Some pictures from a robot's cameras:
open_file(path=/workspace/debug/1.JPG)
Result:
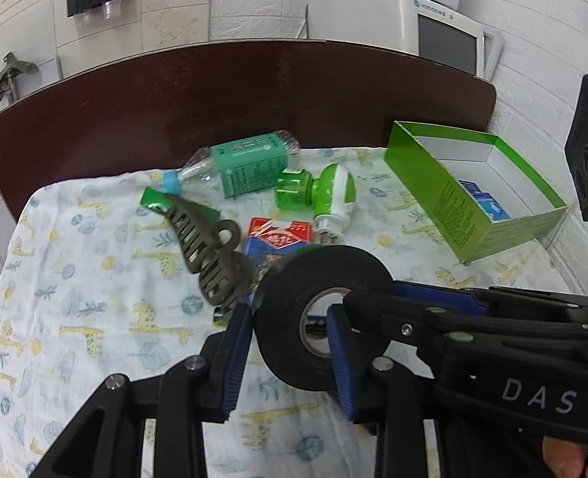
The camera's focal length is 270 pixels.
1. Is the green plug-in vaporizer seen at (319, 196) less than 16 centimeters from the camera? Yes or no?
no
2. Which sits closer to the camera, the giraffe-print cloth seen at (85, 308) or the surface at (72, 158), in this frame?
the giraffe-print cloth seen at (85, 308)
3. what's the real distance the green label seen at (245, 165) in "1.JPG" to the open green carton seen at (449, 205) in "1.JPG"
22.7 centimeters
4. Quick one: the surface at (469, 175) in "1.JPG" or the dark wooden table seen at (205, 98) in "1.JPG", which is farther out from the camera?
the surface at (469, 175) in "1.JPG"
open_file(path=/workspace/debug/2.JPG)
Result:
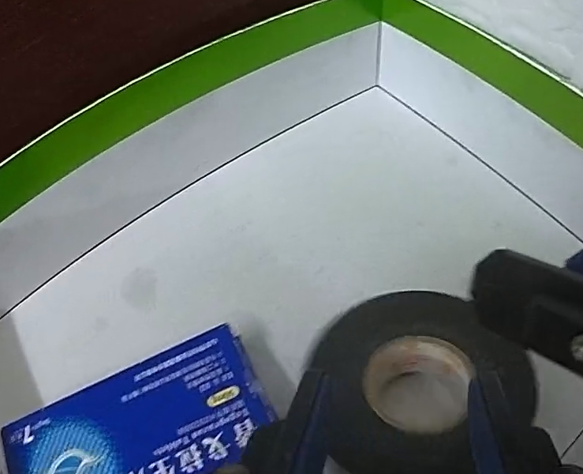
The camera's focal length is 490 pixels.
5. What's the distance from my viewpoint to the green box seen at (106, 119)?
18.2 centimeters
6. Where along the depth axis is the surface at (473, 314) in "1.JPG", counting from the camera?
10.9 centimeters
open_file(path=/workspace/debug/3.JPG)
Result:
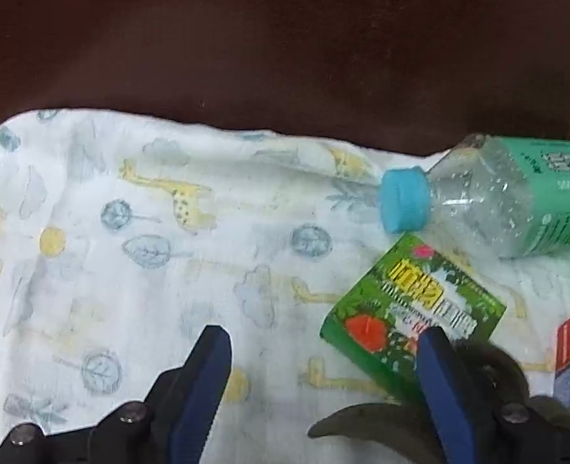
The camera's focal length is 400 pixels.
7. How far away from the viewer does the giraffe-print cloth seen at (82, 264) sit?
17.7 centimeters
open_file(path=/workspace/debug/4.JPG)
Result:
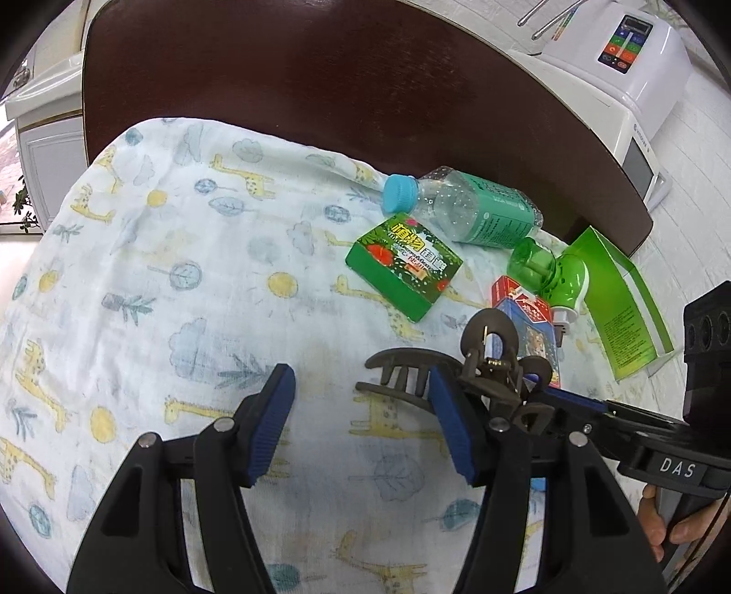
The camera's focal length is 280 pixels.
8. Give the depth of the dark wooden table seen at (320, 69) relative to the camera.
14.9 centimeters
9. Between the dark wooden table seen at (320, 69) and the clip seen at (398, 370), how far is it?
20.7 centimeters
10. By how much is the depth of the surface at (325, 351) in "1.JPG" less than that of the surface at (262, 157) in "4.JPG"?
6.6 centimeters
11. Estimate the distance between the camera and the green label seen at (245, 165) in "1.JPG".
26.8 centimeters
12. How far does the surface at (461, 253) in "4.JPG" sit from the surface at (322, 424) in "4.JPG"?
17.4 centimeters
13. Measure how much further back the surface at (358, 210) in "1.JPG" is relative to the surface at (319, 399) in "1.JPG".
14.0 centimeters
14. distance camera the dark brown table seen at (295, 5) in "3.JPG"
15.3 centimeters
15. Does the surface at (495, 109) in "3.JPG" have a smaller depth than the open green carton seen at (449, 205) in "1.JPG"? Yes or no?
yes
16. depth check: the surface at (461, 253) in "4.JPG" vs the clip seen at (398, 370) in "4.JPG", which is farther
the surface at (461, 253) in "4.JPG"
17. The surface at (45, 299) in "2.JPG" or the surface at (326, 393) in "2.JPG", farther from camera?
the surface at (45, 299) in "2.JPG"
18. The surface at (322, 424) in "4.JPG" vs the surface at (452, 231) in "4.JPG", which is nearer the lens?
the surface at (322, 424) in "4.JPG"
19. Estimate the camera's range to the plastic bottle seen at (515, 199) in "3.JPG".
15.3 centimeters
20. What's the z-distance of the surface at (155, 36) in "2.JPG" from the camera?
18.7 centimeters
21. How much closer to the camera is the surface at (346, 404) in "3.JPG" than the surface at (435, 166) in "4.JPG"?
8.3 centimeters
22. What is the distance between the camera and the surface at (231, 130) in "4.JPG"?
16.5 centimeters
